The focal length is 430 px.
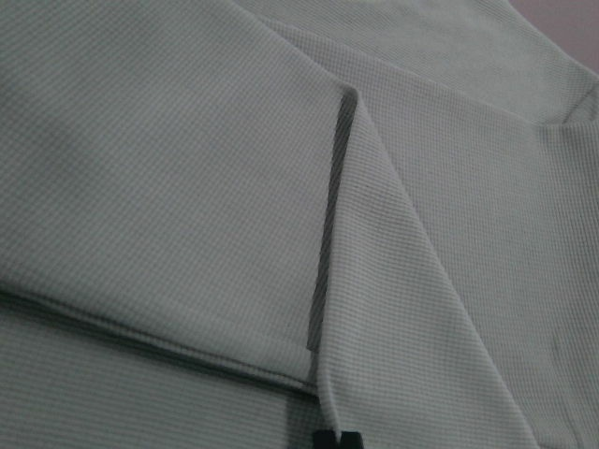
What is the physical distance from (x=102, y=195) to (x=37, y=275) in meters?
0.033

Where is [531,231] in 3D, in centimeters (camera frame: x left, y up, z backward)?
(-12.7, -0.5, -23.8)

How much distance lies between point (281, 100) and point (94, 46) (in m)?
0.077

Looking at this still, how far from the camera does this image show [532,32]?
29.8cm

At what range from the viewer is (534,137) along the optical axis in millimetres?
265

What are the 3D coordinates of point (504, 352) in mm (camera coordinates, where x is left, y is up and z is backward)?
(-97, -61, -205)

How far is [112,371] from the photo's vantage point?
138 mm

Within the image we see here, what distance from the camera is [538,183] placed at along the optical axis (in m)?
0.253

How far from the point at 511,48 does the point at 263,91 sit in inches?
7.41

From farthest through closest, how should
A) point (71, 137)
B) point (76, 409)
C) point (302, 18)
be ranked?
point (302, 18)
point (71, 137)
point (76, 409)

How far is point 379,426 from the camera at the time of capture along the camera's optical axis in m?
0.167

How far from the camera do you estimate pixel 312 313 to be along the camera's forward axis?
0.169m

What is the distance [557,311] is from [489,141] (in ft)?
0.326

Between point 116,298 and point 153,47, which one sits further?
point 153,47

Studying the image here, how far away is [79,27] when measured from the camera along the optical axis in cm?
16.7

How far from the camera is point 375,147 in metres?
0.205

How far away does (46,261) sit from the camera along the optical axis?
0.441 feet

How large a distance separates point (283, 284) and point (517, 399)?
0.418 feet

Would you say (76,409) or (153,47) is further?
(153,47)

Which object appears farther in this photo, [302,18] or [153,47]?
[302,18]

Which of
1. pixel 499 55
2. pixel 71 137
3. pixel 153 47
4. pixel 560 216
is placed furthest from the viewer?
pixel 499 55

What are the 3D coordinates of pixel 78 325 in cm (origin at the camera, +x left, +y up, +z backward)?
(7.2, -3.3, -13.9)

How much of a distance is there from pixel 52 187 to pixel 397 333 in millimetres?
141
